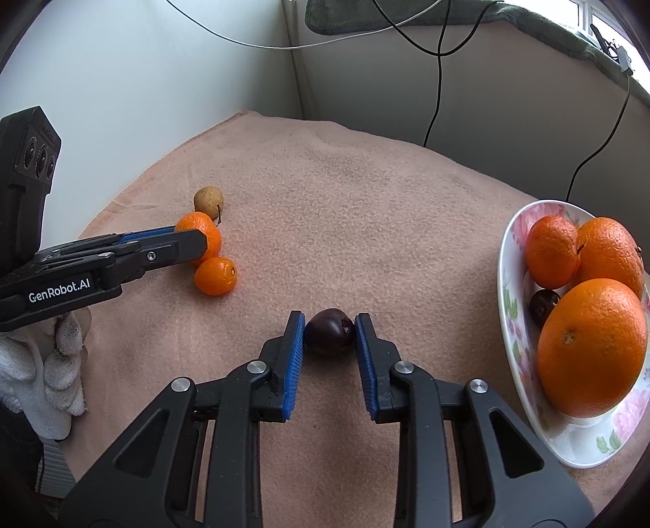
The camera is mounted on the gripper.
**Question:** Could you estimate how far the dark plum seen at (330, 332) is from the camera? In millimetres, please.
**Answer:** 107 millimetres

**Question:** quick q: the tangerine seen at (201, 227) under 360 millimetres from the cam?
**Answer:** yes

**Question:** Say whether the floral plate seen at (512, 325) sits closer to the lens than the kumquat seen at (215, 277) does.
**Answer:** yes

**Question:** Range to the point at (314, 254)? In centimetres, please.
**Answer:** 15.7 centimetres

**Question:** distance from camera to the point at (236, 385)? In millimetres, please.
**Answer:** 67 millimetres

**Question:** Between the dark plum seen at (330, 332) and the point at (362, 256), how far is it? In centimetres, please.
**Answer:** 6.0 centimetres

